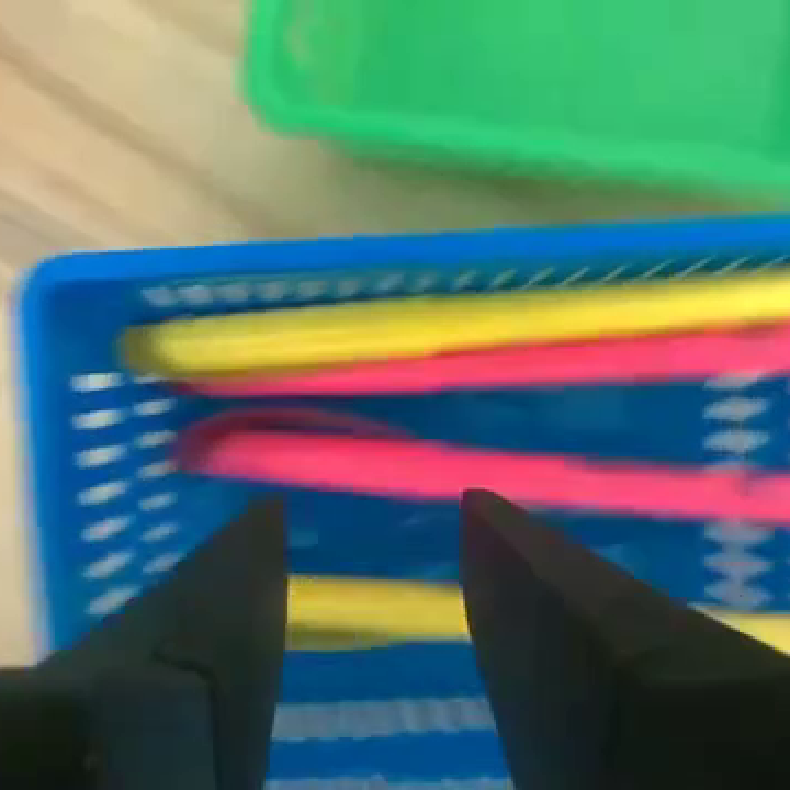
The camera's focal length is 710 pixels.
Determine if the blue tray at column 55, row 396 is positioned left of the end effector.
yes
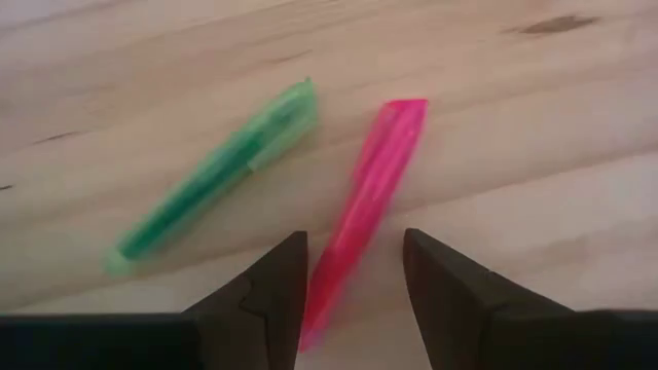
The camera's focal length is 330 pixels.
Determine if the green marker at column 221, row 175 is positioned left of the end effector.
yes
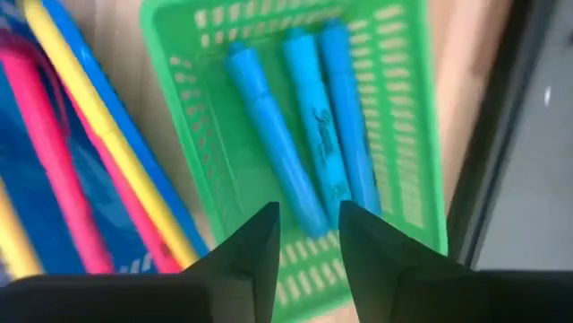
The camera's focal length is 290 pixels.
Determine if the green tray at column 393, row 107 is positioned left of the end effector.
no
